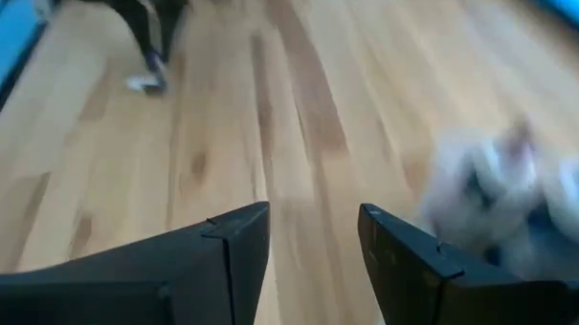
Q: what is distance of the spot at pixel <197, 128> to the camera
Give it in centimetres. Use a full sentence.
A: In this image, the depth of the spot at pixel <197, 128> is roughly 33.9 centimetres.
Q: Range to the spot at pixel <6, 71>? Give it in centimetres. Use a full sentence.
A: The distance from the camera to the spot at pixel <6, 71> is 41.7 centimetres.
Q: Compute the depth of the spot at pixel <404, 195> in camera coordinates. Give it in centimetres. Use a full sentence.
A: The range from the camera to the spot at pixel <404, 195> is 28.0 centimetres.
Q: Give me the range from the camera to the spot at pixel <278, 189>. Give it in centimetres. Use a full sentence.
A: The spot at pixel <278, 189> is at a depth of 29.0 centimetres.
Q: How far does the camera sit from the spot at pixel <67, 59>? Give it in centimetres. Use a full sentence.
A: The estimated depth of the spot at pixel <67, 59> from the camera is 42.6 centimetres.
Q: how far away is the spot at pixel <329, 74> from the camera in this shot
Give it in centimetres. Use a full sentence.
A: Relative to the camera, the spot at pixel <329, 74> sits at a depth of 38.1 centimetres.
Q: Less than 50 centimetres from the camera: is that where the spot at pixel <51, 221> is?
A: Yes
